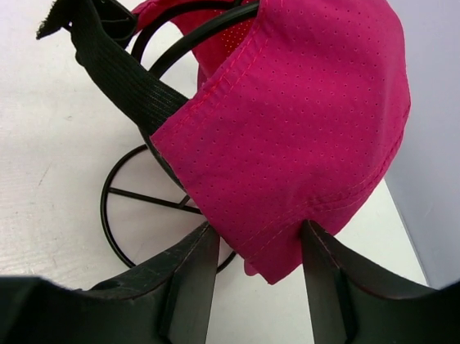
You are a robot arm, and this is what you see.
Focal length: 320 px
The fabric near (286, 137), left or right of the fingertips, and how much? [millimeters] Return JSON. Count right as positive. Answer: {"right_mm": 12}
